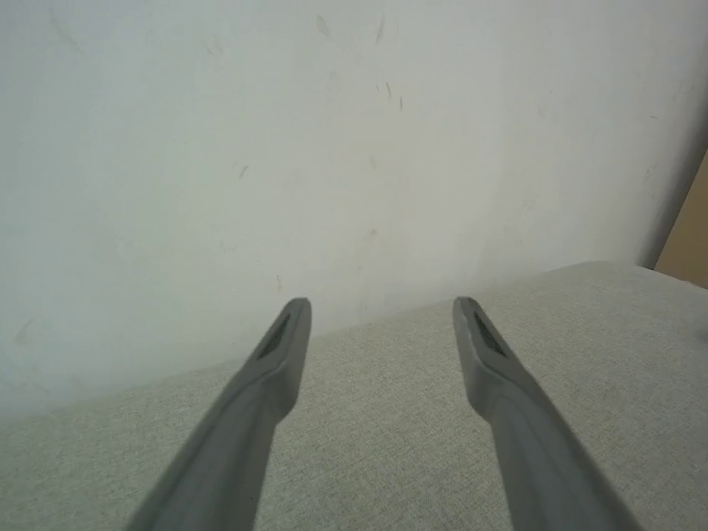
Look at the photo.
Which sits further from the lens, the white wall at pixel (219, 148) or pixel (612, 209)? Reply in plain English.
It would be pixel (612, 209).
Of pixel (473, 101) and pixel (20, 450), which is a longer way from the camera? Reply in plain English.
It's pixel (473, 101).
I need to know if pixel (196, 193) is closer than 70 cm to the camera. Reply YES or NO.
YES
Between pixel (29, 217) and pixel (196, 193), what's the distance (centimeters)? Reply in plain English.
I'd say 11.9 cm.
